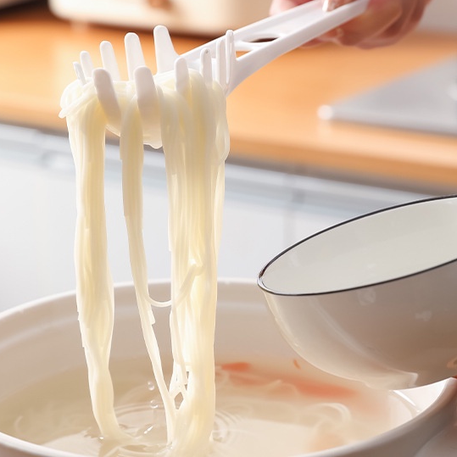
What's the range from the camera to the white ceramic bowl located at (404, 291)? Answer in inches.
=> 29.0 in
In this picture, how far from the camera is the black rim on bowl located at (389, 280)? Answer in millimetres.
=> 734 mm
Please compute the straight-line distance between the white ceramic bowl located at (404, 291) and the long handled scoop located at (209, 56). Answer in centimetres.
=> 16.8 cm
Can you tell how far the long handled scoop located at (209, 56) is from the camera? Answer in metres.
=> 0.844 m
